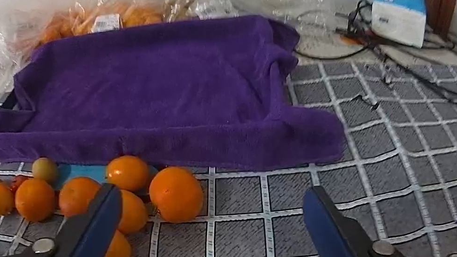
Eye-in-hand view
Comparing how far the large orange at 176,192 and the purple towel at 191,93 are from the camera, the nearer is the large orange.
Width-wise, the large orange at 176,192 comes in at 0.035 meters.
